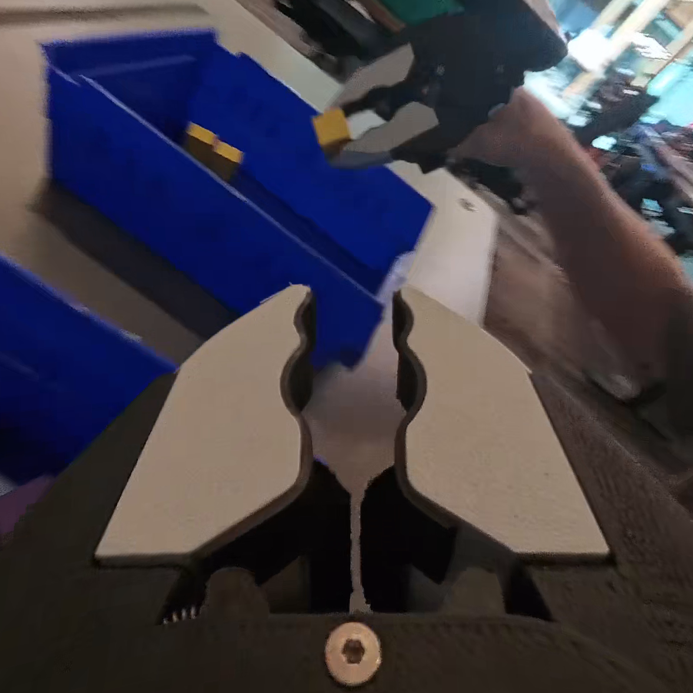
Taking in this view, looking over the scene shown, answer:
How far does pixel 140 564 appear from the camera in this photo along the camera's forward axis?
2.51 inches

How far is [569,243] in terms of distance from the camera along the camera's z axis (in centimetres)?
45.1

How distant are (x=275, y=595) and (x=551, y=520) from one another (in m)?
0.222

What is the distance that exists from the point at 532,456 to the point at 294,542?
0.131 feet

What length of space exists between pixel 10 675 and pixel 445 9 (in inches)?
83.31

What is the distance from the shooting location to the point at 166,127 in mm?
478

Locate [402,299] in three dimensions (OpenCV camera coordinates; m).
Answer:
(0.014, -0.012, 0.117)

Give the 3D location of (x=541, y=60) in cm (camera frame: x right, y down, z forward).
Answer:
(13.1, -19.2, 30.7)

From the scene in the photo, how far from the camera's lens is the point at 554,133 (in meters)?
0.377

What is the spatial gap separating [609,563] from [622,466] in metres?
0.018

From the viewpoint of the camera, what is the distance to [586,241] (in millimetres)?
443

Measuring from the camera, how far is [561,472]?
2.91 inches

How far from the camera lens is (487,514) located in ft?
0.223

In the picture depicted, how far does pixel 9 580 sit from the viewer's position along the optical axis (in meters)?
0.062

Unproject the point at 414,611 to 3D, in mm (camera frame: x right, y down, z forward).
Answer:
(39, 149, 274)

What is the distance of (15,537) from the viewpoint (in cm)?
6.7

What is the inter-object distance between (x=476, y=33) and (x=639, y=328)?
0.324 meters
